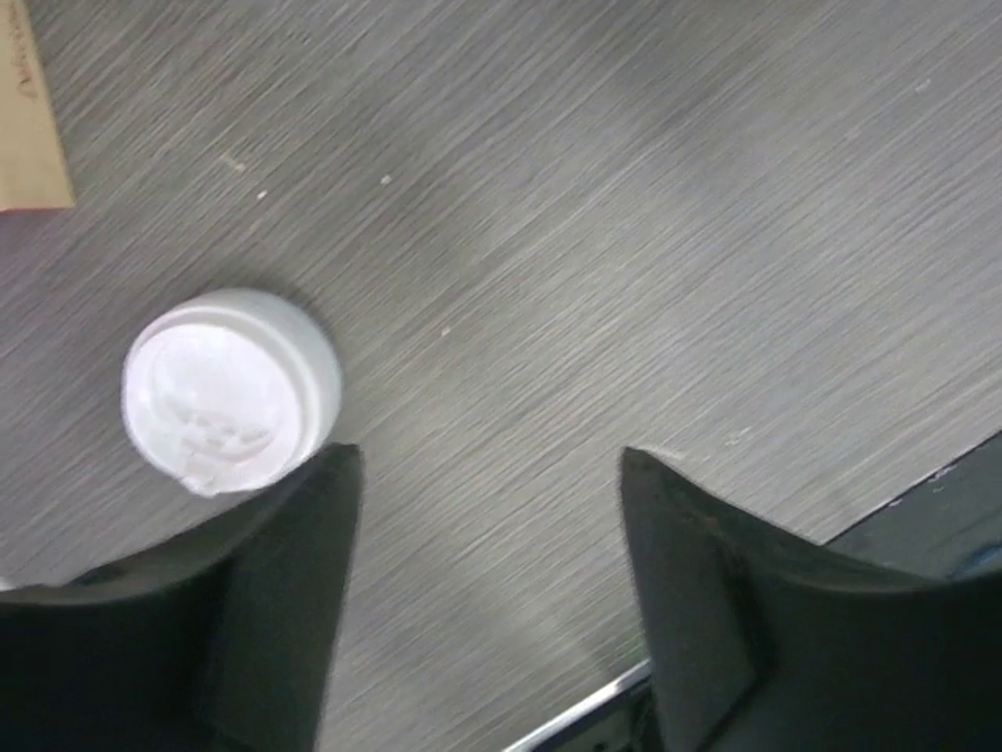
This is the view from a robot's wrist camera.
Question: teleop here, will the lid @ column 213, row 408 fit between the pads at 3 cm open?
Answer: No.

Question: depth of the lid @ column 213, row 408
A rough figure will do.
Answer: Around 27 cm.

